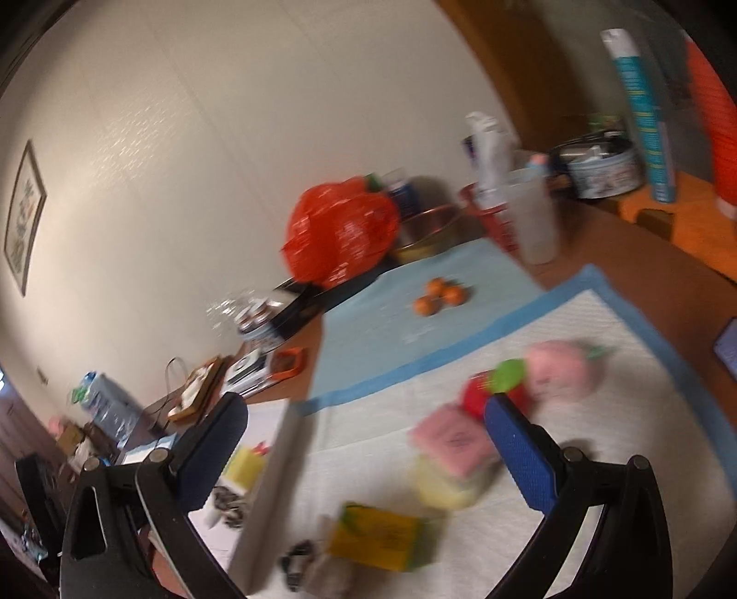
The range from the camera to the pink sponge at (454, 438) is 21 cm.
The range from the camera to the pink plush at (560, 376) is 20 cm.
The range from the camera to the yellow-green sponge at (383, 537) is 17 cm.
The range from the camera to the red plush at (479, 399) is 23 cm.
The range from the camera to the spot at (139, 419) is 112 cm.
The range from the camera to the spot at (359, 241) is 56 cm.
